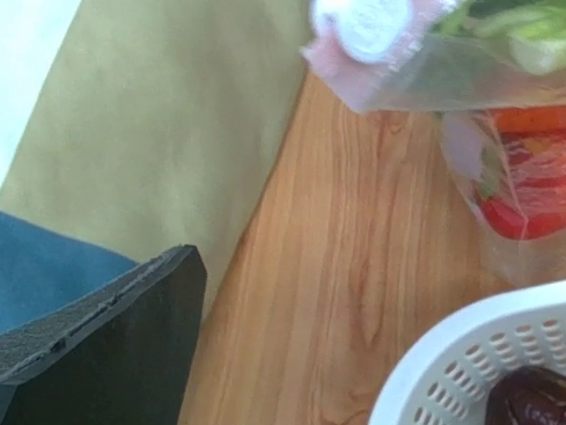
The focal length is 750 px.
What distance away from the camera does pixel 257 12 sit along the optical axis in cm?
42.4

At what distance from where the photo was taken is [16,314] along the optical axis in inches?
12.53

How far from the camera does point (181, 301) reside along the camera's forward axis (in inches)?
5.56

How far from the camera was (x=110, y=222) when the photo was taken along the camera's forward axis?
0.346 metres

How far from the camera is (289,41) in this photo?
0.444 m

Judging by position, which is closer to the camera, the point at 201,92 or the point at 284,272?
the point at 201,92

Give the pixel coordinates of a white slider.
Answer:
(360, 14)

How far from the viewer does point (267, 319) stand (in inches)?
16.63

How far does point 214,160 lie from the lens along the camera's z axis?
0.394 meters

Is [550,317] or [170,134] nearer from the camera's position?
[550,317]

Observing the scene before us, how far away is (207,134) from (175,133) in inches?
0.82

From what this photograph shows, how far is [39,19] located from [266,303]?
0.604 ft

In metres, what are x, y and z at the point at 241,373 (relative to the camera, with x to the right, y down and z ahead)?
(-0.020, 0.086, 0.416)

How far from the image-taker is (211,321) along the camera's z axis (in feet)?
1.419

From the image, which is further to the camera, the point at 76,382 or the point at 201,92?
the point at 201,92

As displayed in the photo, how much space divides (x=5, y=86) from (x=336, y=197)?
18.3cm

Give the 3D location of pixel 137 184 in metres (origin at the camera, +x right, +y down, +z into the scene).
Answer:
(-0.064, -0.013, 0.358)

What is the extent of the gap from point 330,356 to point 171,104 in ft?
0.500
